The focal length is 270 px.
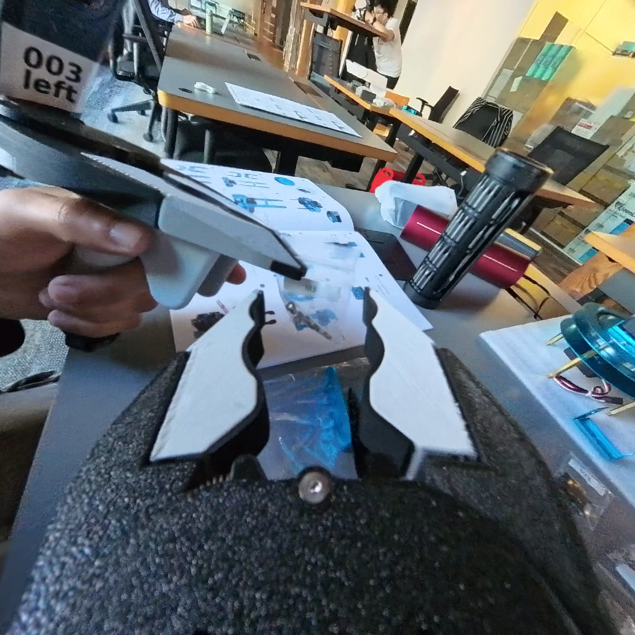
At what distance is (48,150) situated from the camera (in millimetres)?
97

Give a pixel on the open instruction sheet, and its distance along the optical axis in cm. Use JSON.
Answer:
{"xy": [309, 220], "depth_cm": 41.3}

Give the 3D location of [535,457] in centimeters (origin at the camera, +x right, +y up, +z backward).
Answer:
(4.9, -3.2, -6.0)

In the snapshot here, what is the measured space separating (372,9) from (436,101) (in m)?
2.434

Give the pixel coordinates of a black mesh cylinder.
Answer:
[474, 230]

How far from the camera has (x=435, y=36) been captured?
4801 mm

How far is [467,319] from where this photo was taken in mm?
368

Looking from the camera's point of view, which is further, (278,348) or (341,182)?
(341,182)

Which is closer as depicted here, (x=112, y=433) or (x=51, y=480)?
(x=112, y=433)

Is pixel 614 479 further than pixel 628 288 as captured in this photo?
No

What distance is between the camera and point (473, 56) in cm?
422.7

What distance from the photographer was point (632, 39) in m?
2.799

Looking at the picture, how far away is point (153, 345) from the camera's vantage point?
218 millimetres

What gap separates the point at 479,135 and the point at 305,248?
149.69 inches

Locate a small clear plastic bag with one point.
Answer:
(309, 302)

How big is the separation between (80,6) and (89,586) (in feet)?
0.701

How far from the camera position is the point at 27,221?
0.402 ft

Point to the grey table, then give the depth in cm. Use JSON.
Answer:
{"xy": [103, 385], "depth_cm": 18.8}

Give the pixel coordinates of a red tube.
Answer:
(494, 254)

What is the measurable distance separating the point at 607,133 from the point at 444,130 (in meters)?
2.700

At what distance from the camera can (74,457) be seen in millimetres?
157

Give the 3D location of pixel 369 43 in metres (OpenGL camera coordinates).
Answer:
(0.609, 3.208, -3.115)
